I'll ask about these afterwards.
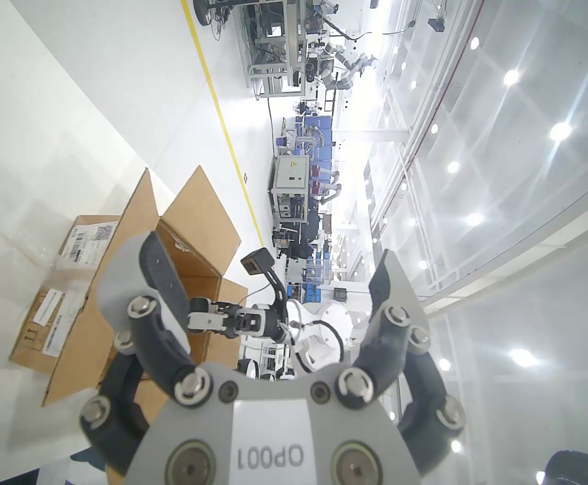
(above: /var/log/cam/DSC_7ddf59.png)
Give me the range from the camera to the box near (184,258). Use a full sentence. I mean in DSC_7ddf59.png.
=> The distance between the lens and the box near (184,258) is 1.6 feet.
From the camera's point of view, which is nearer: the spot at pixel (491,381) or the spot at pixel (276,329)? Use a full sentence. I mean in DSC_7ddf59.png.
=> Of the two, the spot at pixel (491,381) and the spot at pixel (276,329), the one nearest the camera is the spot at pixel (276,329).
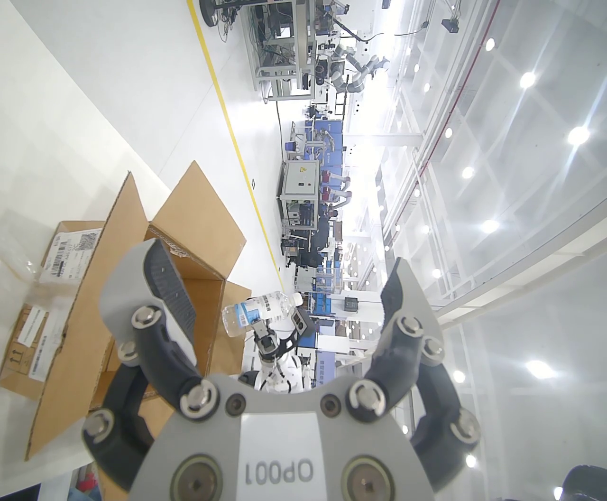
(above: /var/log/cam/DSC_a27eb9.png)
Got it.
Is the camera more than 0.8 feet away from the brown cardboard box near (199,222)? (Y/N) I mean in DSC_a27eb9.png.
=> Y
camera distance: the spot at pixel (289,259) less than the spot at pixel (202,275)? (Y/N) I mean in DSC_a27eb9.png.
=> N
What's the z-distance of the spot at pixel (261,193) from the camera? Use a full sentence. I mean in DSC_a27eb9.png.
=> The depth of the spot at pixel (261,193) is 12.4 feet.
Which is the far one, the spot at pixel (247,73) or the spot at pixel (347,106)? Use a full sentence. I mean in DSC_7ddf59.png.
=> Of the spot at pixel (247,73) and the spot at pixel (347,106), the camera is farther from the spot at pixel (347,106).
